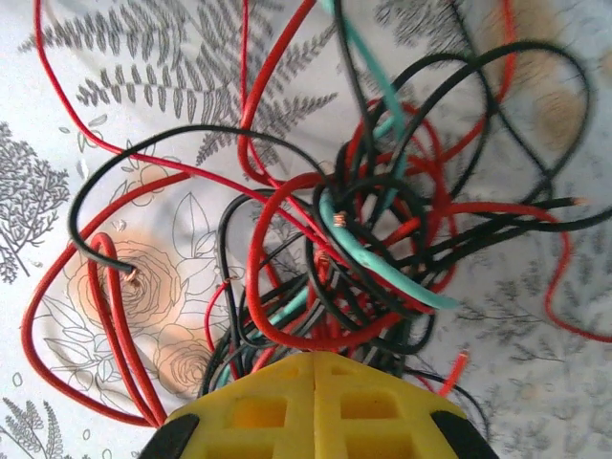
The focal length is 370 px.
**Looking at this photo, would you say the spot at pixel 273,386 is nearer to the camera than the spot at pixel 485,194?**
Yes

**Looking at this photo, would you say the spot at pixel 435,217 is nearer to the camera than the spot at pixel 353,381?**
No

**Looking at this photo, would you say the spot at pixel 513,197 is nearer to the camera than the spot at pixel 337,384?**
No

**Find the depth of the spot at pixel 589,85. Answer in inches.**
7 inches

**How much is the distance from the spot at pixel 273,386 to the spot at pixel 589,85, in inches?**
8 inches

